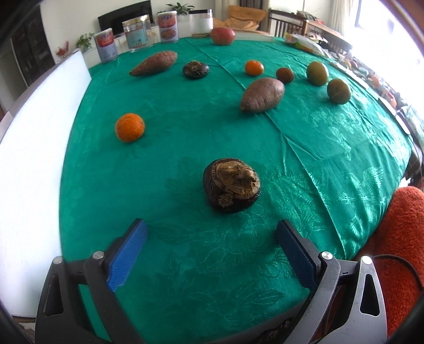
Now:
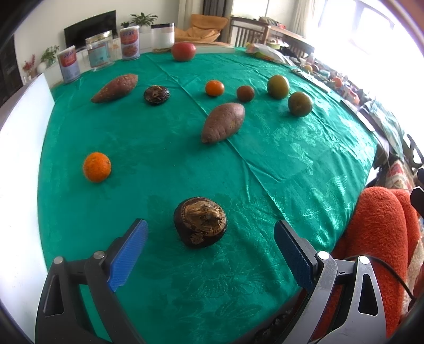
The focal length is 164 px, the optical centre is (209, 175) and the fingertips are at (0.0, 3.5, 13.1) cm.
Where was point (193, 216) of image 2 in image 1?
[225, 174]
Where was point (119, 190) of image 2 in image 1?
[150, 150]
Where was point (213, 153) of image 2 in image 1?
[251, 123]
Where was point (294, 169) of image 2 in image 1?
[332, 150]
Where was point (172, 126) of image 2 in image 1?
[211, 97]
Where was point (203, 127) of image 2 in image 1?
[242, 97]
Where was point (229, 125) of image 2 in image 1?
[268, 97]
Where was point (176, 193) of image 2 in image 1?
[209, 156]
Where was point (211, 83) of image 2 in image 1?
[251, 62]
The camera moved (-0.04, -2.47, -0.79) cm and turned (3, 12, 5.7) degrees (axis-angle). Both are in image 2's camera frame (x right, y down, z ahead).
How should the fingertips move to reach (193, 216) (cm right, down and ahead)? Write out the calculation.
Match in image 1: (225, 174)
Lens distortion: small
Without the rotation = (225, 174) rotated by (-3, -12, -5.7) degrees = (191, 183)
Disparity in y = 183 − 216 = -33 px
Pixels from centre = 183 − 175 = 8 px
Depth = (focal length × move down − pixels from centre × move ahead) / disparity = (164 × (-2.47) − 8 × (-0.79)) / (-33) = (-405.08 − (-6.32)) / (-33) = -398.76 / (-33) = 12.1 cm
Right of the camera = (x − centre x) × depth / focal length = (193 − 209) × 12.1 / 164 = -1.2 cm
Down from the camera = (y − centre y) × depth / focal length = (216 − 175) × 12.1 / 164 = 3.0 cm
Offset = (right, down, depth) − fingertips = (-1.2, 3.0, 12.1) − (0.0, 3.5, 13.1) = (-1.2, -0.5, -1.0) cm
If I closed now, would that point be between the fingertips? yes
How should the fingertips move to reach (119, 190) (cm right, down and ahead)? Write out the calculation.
Match in image 1: (150, 150)
Lens distortion: too large to triangulate
Depth ≈ 14.7 cm
Right of the camera ≈ -9.2 cm
Down from the camera ≈ 1.5 cm
Offset = (right, down, depth) − fingertips = (-9.2, 1.5, 14.7) − (0.0, 3.5, 13.1) = (-9.2, -2.0, 1.6) cm
If I closed now, would that point be between the fingertips? no
